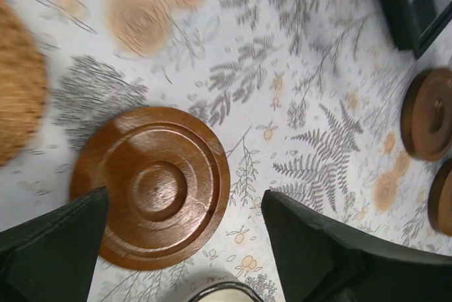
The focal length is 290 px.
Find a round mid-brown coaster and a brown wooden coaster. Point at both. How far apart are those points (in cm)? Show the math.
Round mid-brown coaster: pixel (432, 107), depth ≈ 32.5 cm
Brown wooden coaster: pixel (153, 156), depth ≈ 18.7 cm
Difference in the image plane ≈ 30.9 cm
Depth difference = 32.5 - 18.7 = 13.8 cm
Straight-line distance = √(difference in the image plane² + depth difference²) = √(30.9² + 13.8²) = 33.8 cm
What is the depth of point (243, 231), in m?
0.237
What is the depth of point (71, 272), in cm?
10.0
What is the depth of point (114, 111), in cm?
17.8
